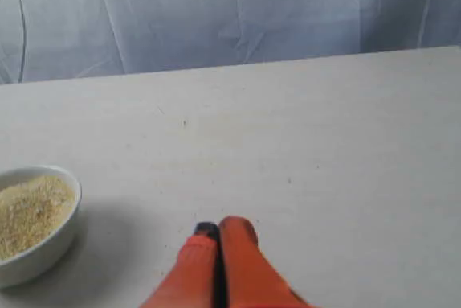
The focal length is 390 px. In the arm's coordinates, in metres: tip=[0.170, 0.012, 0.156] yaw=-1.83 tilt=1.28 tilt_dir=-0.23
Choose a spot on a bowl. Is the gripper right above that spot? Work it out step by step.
Bowl: pixel (36, 253)
Going straight down, the gripper lands: below the image
Gap right in the image ≈ -0.152 m
Gap up in the image ≈ 0.124 m
Image right, in the arm's axes = (cos(yaw), sin(yaw)) = (cos(-1.83), sin(-1.83)) = (-0.256, -0.967)
Image up, in the arm's axes = (-sin(yaw), cos(yaw)) = (0.967, -0.256)
Move = gap right × image right + gap up × image up = -0.152 × (-0.256, -0.967) + 0.124 × (0.967, -0.256) = (0.159, 0.115) m
New position = tip + move = (0.170, 0.012) + (0.159, 0.115) = (0.329, 0.127) m
Length of the move = √(0.159² + 0.115²) = 0.196 m
Lined up (within 0.02 m)? 0.196 ≥ 0.02, so no
